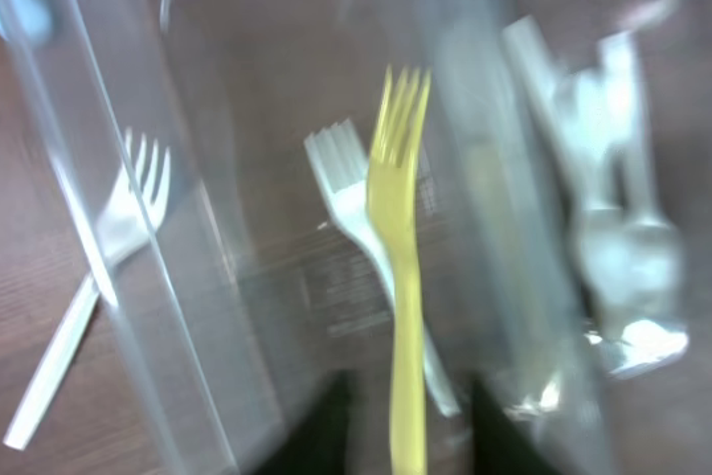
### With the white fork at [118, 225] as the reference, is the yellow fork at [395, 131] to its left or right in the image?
right

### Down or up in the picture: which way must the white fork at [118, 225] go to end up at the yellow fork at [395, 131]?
up

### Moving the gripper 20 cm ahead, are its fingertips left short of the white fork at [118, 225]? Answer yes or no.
no

